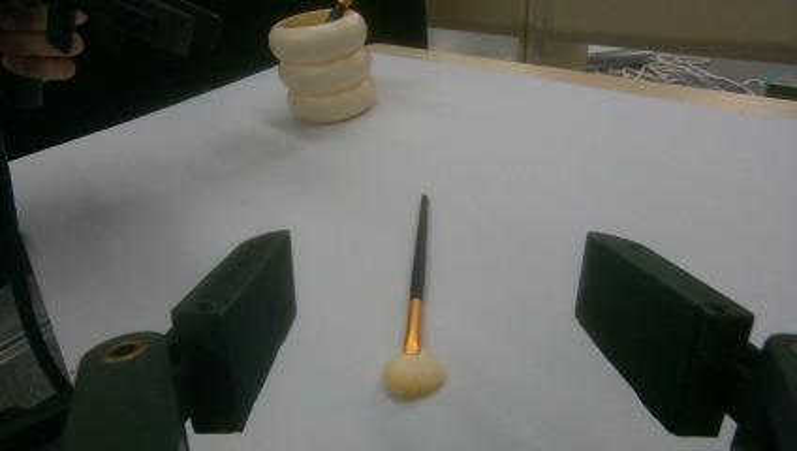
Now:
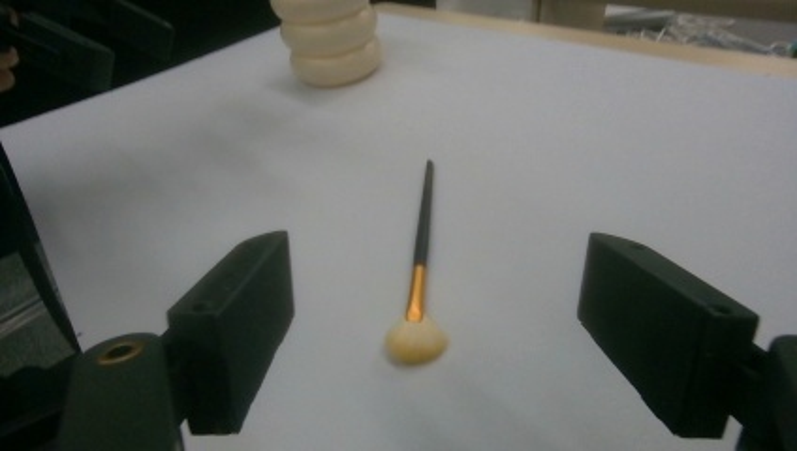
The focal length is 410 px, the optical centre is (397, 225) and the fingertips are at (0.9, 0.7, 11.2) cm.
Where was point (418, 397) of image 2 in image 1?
[417, 432]
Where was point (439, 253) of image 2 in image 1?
[435, 284]
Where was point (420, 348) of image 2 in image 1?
[418, 383]
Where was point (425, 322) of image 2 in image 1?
[423, 355]
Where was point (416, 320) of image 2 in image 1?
[414, 353]
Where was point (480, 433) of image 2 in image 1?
out of view
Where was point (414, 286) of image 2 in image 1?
[411, 319]
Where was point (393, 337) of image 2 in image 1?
[391, 371]
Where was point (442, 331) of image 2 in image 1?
[440, 364]
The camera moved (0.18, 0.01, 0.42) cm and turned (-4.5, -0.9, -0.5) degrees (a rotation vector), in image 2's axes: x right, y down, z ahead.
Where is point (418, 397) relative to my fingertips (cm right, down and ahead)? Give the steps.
Same point in image 1: (417, 432)
Lens distortion: small
With the camera's turn undone = (417, 432) rotated by (4.5, 0.9, 0.5) degrees = (421, 393)
Parallax in y = 393 - 397 = -4 px, too small to triangulate
Depth by eye ≈ 18.2 cm
Right of the camera = (x - centre x) · depth / focal length = (418 - 397) · 18.2 / 410 = 0.9 cm
Down from the camera = (y - centre y) · depth / focal length = (397 - 225) · 18.2 / 410 = 7.6 cm
From the fingertips = (right, down, depth) - fingertips = (0.9, 7.6, 18.2) - (0.9, 0.7, 11.2) = (0.0, 6.9, 7.0) cm
Is that point where the fingertips would close? no
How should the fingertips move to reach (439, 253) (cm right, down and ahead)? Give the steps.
Same point in image 1: (435, 284)
Lens distortion: small
With the camera's turn undone = (435, 284) rotated by (4.5, 0.9, 0.5) degrees = (441, 252)
Parallax in x = 441 - 439 = 2 px, too small to triangulate
Depth by eye ≈ 24.3 cm
Right of the camera = (x - centre x) · depth / focal length = (439 - 397) · 24.3 / 410 = 2.5 cm
Down from the camera = (y - centre y) · depth / focal length = (253 - 225) · 24.3 / 410 = 1.7 cm
From the fingertips = (right, down, depth) - fingertips = (2.5, 1.7, 24.3) - (0.9, 0.7, 11.2) = (1.6, 1.0, 13.1) cm
Is that point where the fingertips would close? no
